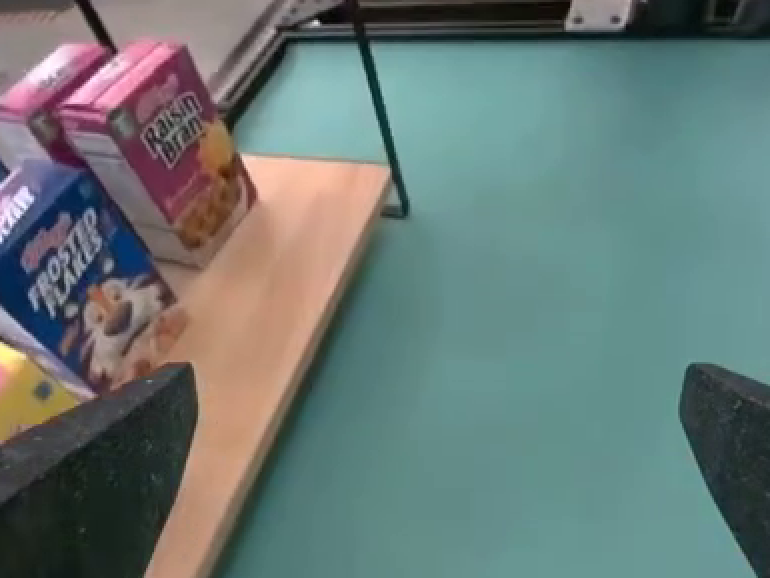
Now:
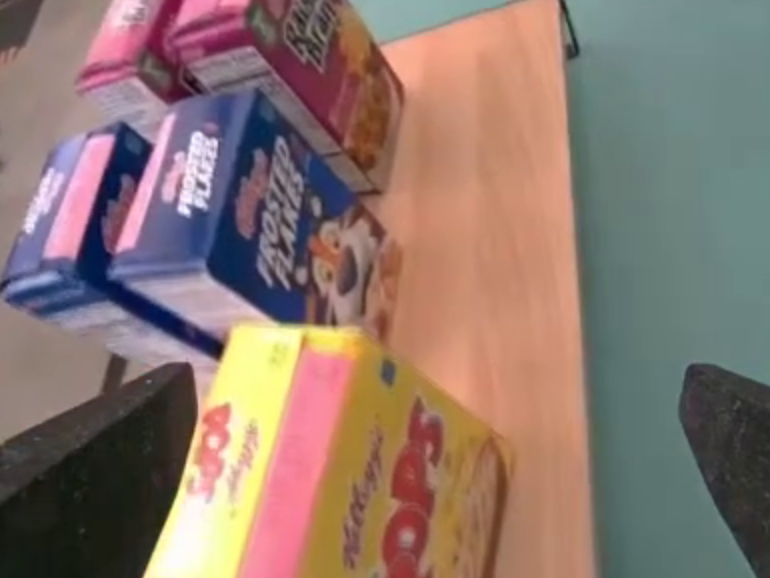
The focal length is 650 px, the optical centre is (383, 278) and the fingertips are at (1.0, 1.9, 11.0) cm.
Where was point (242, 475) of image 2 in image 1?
out of view
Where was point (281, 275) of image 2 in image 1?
[49, 305]
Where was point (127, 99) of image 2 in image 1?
[19, 136]
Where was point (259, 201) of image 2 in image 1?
[50, 248]
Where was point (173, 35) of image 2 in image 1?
[62, 105]
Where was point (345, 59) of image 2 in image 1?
[199, 163]
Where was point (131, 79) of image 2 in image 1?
[21, 125]
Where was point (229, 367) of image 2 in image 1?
out of view
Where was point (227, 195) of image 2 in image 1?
[20, 237]
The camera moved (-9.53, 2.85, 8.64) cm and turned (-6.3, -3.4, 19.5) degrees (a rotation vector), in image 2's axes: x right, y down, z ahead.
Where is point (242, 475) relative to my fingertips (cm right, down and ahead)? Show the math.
Match in image 1: out of view, so can't triangulate
Estimated depth ≈ 14.4 cm
Right of the camera = (x − centre x) × depth ÷ focal length = (242 − 383) × 14.4 ÷ 650 = -3.1 cm
Down from the camera = (y − centre y) × depth ÷ focal length = (475 − 278) × 14.4 ÷ 650 = 4.4 cm
From the fingertips = (right, down, depth) − fingertips = (-3.1, 4.4, 14.4) − (1.0, 1.9, 11.0) = (-4.1, 2.5, 3.4) cm
Between the fingers? no
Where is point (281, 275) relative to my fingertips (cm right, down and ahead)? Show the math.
Match in image 1: (49, 305)
Lens distortion: small
With the camera's turn undone = (49, 305) rotated by (6.3, 3.4, -19.5) degrees = (113, 335)
Shift in x = 113 − 281 = -168 px
Pixels from centre = 113 − 383 = -270 px
Depth = (focal length × move right − pixels from centre × move ahead) ÷ shift = (650 × (-9.53) − (-270) × 8.64) ÷ (-168) = (-6194.5 − (-2332.8)) ÷ (-168) = -3861.7 ÷ (-168) = 23.0 cm
Right of the camera = (x − centre x) × depth ÷ focal length = (281 − 383) × 23.0 ÷ 650 = -3.6 cm
Down from the camera = (y − centre y) × depth ÷ focal length = (275 − 278) × 23.0 ÷ 650 = -0.1 cm
From the fingertips = (right, down, depth) − fingertips = (-3.6, -0.1, 23.0) − (1.0, 1.9, 11.0) = (-4.6, -2.0, 12.0) cm
Between the fingers? no
